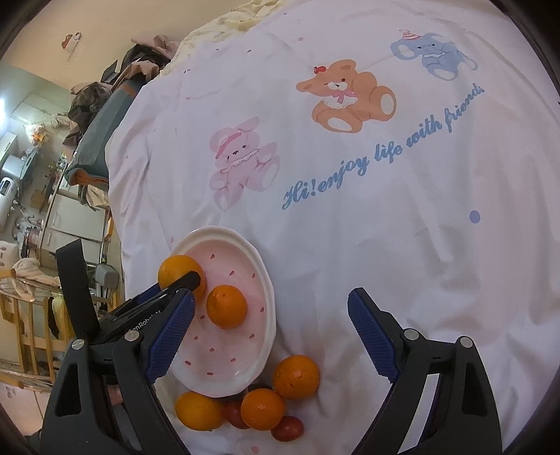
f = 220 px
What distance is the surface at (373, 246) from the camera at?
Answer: 6.4 inches.
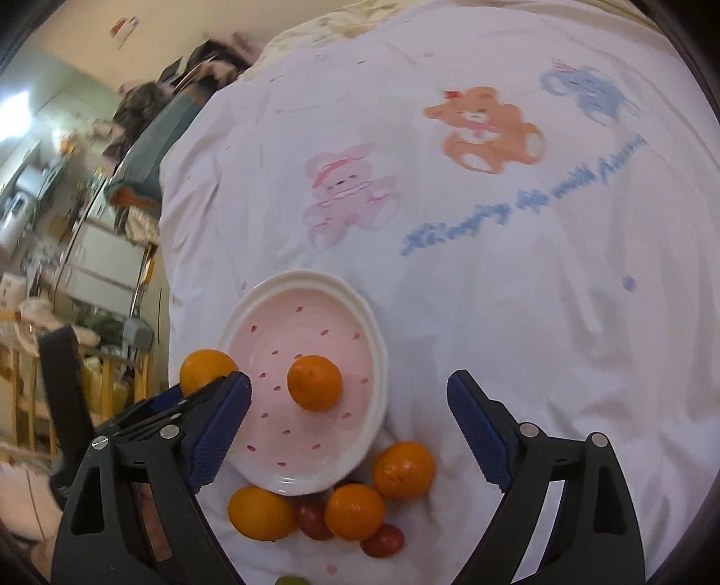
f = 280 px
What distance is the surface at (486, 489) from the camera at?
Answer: 5.1 inches.
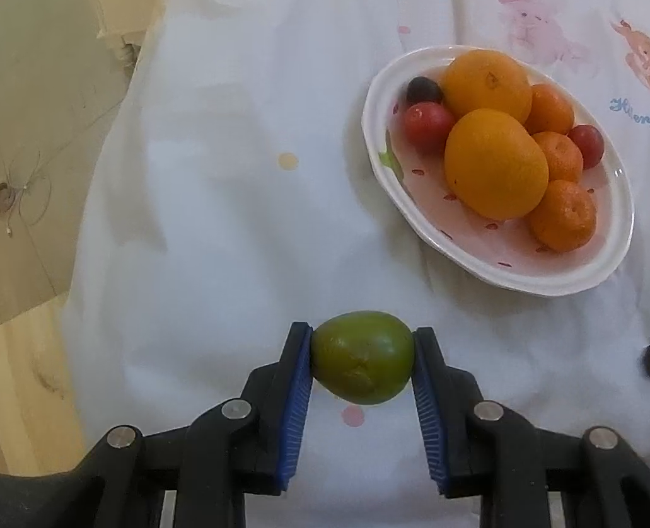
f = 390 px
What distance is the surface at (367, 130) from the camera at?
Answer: 8.1 inches.
